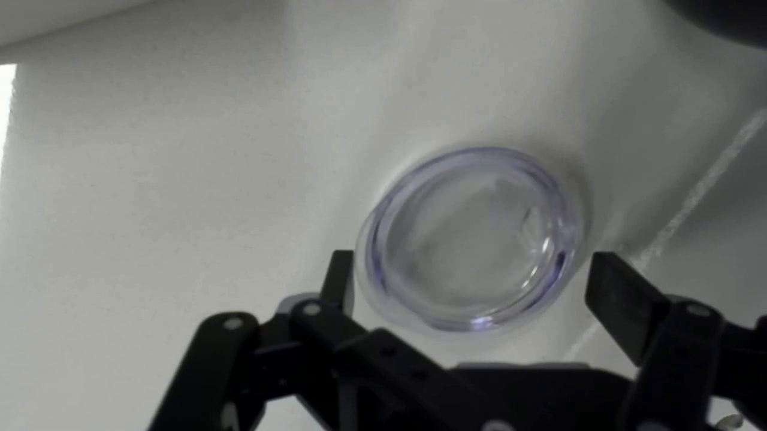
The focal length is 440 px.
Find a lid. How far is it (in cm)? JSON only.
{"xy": [467, 239], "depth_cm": 17.5}
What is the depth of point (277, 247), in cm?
17.4
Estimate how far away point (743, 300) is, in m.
0.194
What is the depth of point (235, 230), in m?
0.170
